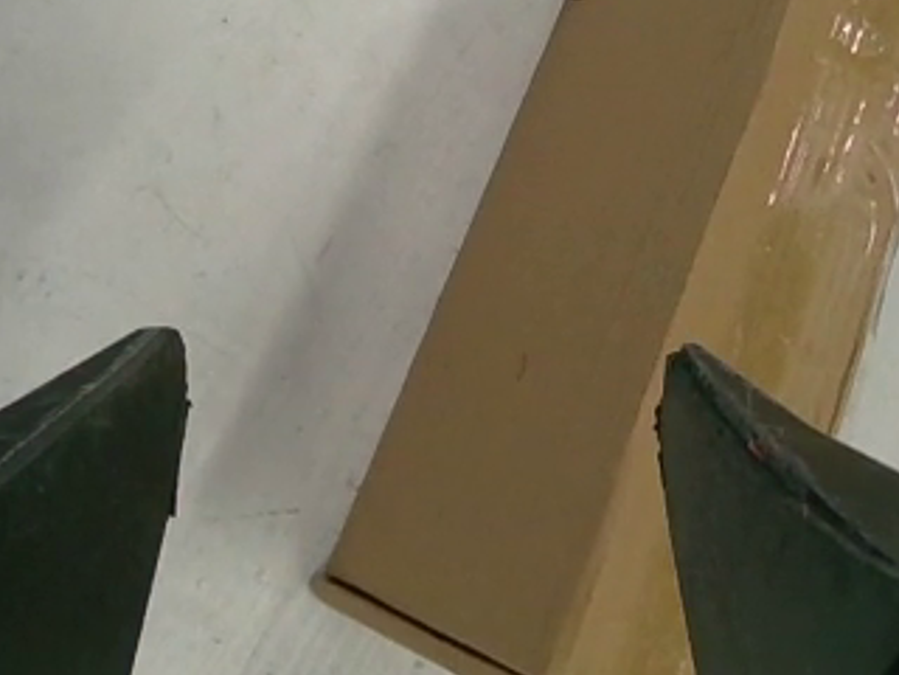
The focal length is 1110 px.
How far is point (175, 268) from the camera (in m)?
0.252
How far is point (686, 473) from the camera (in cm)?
12.8
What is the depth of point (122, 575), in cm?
12.3
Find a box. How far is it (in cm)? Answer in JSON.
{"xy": [706, 167], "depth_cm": 23.6}
